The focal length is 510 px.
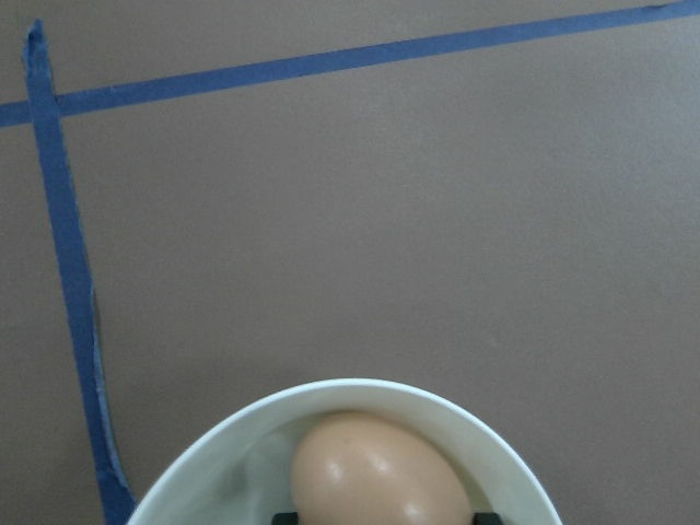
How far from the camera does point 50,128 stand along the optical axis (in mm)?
191

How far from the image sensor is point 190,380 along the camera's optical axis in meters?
0.173

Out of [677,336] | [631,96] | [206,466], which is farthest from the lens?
[631,96]

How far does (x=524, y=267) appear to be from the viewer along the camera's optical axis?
20.8cm

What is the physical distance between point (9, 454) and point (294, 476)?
0.091 metres

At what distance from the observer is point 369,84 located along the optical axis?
22.2 centimetres

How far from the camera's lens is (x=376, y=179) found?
0.209 meters

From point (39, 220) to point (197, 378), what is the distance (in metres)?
0.080

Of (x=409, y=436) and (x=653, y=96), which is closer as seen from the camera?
(x=409, y=436)

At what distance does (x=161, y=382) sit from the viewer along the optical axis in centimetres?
17.1

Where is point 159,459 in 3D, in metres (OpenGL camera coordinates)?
(-0.062, -0.063, -0.164)

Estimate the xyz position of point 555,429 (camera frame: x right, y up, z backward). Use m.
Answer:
(0.076, -0.061, -0.190)

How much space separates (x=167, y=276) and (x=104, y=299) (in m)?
0.022

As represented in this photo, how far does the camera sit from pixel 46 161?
0.187 m

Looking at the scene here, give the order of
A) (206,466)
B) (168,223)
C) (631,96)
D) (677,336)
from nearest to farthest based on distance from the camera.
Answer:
(206,466) < (168,223) < (677,336) < (631,96)

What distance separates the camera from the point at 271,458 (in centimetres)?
15.8

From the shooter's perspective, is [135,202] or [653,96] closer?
[135,202]

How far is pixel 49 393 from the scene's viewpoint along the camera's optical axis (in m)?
0.164

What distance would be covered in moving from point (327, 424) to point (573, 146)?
0.170m

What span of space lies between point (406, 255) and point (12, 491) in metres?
0.153

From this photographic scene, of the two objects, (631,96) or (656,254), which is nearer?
(656,254)

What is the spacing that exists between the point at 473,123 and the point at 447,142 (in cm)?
1.7

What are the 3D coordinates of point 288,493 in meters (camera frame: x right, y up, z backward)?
(-0.020, -0.072, -0.161)
